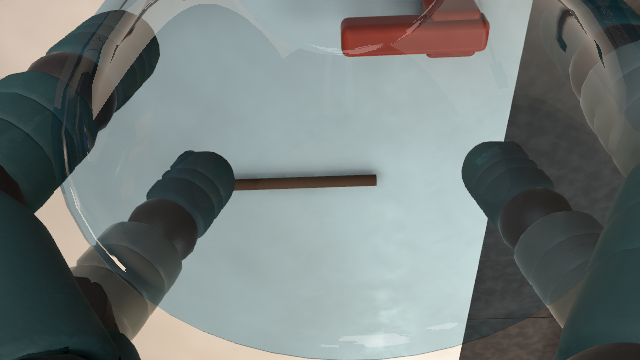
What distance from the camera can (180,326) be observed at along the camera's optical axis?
39.05 inches

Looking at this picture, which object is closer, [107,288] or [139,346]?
[107,288]

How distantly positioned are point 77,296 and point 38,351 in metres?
0.010

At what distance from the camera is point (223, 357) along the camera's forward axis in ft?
3.465

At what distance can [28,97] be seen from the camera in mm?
85

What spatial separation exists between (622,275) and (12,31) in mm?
714

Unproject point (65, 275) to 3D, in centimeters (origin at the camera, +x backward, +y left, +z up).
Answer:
(-6.1, 2.9, -1.1)

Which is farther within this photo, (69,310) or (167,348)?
(167,348)

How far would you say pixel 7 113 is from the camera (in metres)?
0.081

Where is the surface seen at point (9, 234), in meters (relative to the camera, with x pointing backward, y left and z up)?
(-0.061, 0.035, -0.006)

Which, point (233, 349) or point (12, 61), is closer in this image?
point (12, 61)

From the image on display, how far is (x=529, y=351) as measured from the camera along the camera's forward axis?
103.40 inches

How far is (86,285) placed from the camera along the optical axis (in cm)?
10.2

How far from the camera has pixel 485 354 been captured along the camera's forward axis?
2.645 metres

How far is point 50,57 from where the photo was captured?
0.309 feet

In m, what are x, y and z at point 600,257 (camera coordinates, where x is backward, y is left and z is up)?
(-0.061, -0.032, -0.009)

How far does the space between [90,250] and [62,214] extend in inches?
30.71

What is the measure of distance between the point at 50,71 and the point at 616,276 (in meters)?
0.089

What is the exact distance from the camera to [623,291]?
52 mm

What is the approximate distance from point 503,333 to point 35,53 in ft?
7.871

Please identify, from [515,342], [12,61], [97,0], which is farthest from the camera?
[515,342]

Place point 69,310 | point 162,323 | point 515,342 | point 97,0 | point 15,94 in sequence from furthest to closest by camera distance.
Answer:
point 515,342 → point 162,323 → point 97,0 → point 15,94 → point 69,310
